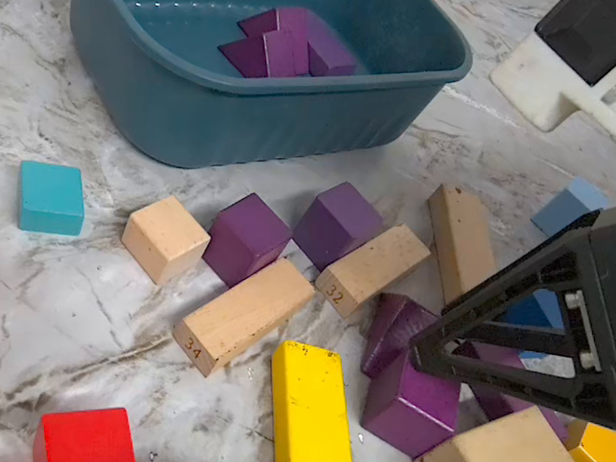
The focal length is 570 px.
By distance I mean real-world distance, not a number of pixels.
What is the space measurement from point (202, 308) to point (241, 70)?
192mm

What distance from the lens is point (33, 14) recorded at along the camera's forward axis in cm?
33.4

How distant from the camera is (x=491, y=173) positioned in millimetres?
471

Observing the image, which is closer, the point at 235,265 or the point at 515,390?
the point at 515,390

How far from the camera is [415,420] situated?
259 mm

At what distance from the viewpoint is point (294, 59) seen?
1.314ft

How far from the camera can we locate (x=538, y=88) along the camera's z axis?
0.253 meters

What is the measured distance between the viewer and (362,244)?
0.316 meters

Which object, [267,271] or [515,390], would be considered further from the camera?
[267,271]

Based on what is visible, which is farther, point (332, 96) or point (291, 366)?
point (332, 96)

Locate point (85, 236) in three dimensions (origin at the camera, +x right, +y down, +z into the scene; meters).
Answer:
(-0.104, 0.002, 0.255)

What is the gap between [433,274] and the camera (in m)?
0.362

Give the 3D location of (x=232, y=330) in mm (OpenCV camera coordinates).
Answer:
(-33, 41, 245)

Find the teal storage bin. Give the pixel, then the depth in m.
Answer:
[196, 100], 0.279 m

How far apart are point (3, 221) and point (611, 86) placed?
0.796ft

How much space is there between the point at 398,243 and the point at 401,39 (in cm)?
15.9

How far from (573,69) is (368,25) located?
229 mm

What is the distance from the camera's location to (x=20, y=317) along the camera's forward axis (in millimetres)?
213
